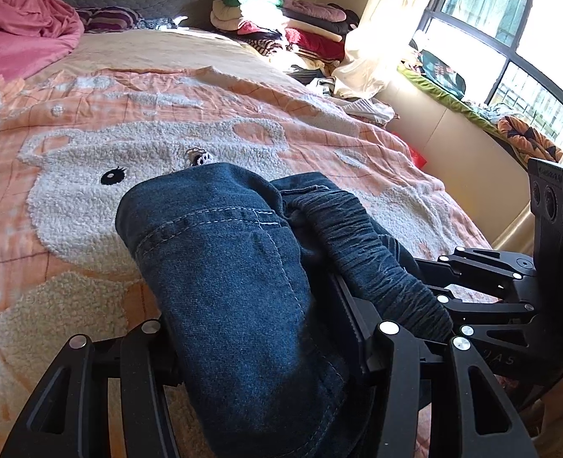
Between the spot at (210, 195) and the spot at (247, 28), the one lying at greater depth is the spot at (247, 28).
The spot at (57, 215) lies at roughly 15 cm from the camera.
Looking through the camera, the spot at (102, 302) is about 14 cm away.
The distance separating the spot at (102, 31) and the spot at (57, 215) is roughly 143 cm.
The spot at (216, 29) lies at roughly 134 cm from the camera.
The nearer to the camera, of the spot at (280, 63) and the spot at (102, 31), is the spot at (102, 31).
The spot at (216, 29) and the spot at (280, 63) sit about 57 cm from each other.
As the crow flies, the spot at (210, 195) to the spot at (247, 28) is 157 cm.
